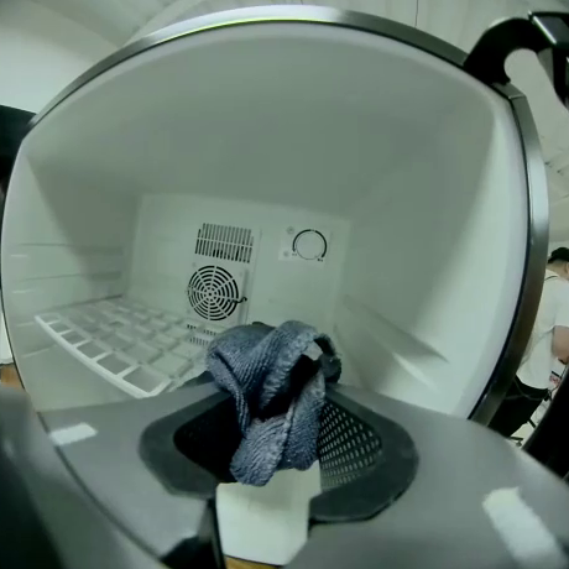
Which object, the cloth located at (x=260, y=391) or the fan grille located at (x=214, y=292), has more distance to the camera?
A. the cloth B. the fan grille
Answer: B. the fan grille
